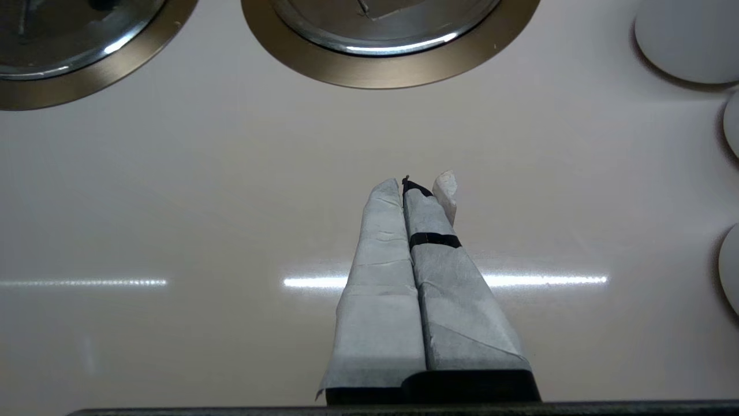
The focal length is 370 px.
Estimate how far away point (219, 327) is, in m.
0.261
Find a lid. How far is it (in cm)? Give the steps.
Position in the image: (381, 28)
Opposite edges: (291, 27), (471, 27)
Span in pixels = 471 - 291 = 180 px
Real span ≈ 16.6 cm
Depth = focal length × real span / span in pixels = 370 × 16.6 / 180 = 34.1 cm
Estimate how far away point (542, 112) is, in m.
0.301
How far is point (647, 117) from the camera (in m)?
0.290
